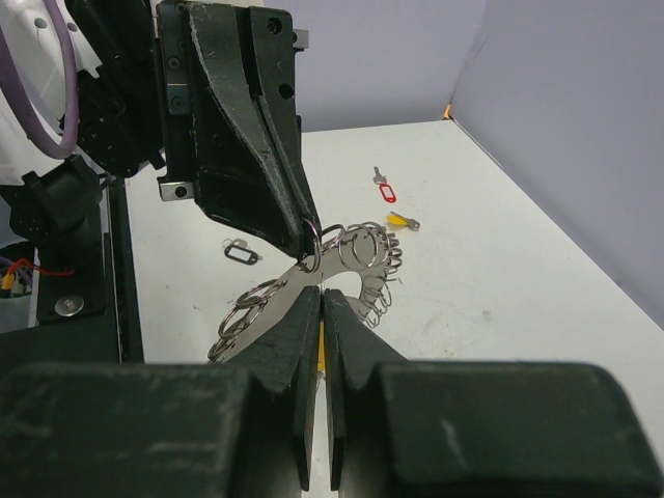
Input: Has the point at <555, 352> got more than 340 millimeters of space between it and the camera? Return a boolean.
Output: True
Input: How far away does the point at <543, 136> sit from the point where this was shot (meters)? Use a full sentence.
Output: The distance from the camera to the point at <543, 136> is 0.747 meters.
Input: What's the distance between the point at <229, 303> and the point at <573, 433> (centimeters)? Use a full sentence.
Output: The point at <573, 433> lies at a distance from the point at <229, 303> of about 51.1 centimeters.
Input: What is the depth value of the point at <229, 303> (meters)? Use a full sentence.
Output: Looking through the camera, the point at <229, 303> is about 0.518 meters away.
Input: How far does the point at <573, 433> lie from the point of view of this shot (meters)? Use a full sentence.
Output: The camera sees the point at <573, 433> at a depth of 0.030 meters.
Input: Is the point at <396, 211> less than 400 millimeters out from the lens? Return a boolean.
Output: False
